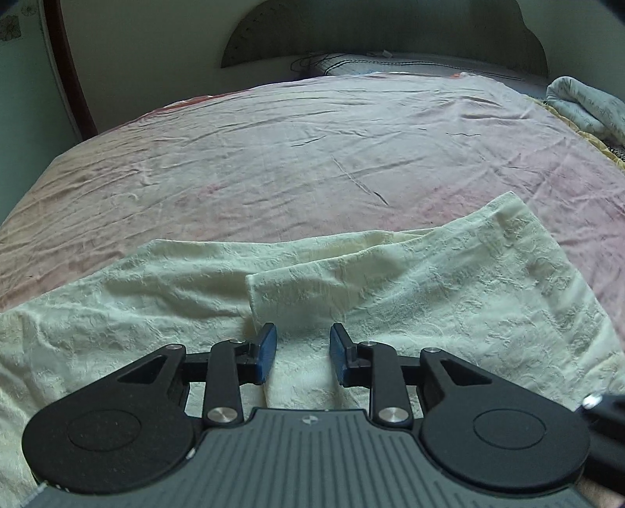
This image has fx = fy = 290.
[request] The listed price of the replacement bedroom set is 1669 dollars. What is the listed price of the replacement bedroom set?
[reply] 1669 dollars.
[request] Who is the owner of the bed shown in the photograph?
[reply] The photograph does not show this.
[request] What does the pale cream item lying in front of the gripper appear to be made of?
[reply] It appears to be made of woven fabric with a textured pattern.
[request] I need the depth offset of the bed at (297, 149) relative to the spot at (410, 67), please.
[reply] -543 millimeters
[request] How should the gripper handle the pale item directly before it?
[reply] It should pinch a raised fold gently and lift slowly, so that the material is neither snagged nor pulled taut.
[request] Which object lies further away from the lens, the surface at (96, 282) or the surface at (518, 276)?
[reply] the surface at (96, 282)
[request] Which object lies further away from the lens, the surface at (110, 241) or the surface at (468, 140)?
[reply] the surface at (468, 140)
